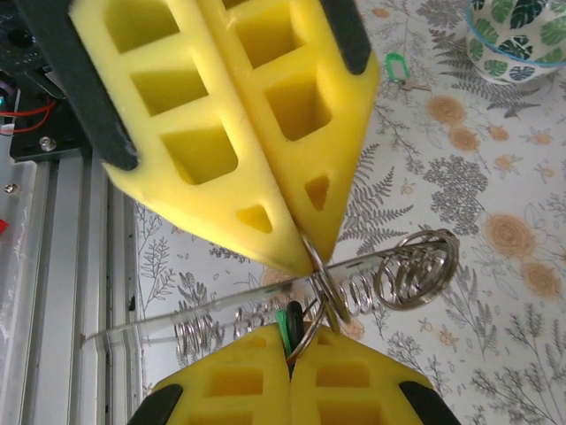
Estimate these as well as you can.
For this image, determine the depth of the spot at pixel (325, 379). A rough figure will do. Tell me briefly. I'd estimate 7 cm.
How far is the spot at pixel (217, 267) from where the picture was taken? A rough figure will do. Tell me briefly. It's about 27 cm away.
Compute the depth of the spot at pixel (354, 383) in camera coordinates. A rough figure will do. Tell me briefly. The depth is 7 cm.
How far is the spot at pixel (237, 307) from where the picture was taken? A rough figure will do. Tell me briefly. Looks like 26 cm.
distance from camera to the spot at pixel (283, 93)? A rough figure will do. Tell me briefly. Roughly 6 cm from the viewpoint.
